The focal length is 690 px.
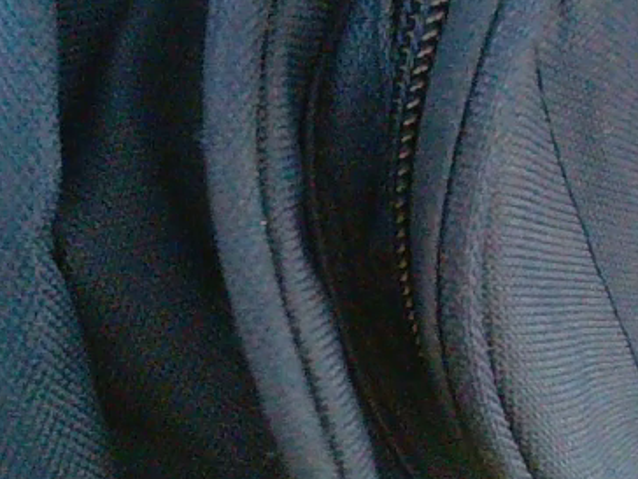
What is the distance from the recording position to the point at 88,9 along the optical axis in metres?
0.098

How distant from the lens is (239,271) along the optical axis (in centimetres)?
7.5

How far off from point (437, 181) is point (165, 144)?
0.040 meters

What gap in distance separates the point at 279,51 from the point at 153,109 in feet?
0.090

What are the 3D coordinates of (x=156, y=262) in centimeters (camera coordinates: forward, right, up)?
(10.1, -2.3, -0.3)

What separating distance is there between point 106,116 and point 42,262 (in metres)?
0.023

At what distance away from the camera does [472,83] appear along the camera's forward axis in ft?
0.268

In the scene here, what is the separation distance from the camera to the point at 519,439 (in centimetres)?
9.2

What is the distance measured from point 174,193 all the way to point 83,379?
2.9cm

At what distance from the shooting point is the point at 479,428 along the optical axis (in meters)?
0.089

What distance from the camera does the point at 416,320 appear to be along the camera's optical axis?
88 mm

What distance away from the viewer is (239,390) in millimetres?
103

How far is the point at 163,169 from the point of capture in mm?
100

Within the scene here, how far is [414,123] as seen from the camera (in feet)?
0.273

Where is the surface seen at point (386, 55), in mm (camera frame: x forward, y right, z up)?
(84, 8, 22)

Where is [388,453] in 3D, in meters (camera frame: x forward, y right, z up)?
(0.094, 0.010, -0.030)
